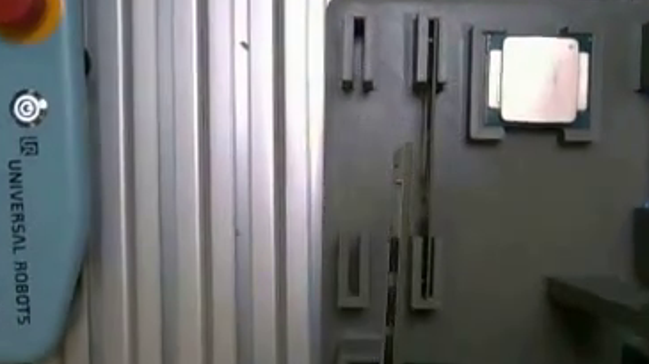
width of the square silver processor chip at (539, 73) in scene (millimeters)	50
distance camera to the square silver processor chip at (539, 73) (millimeters)	345
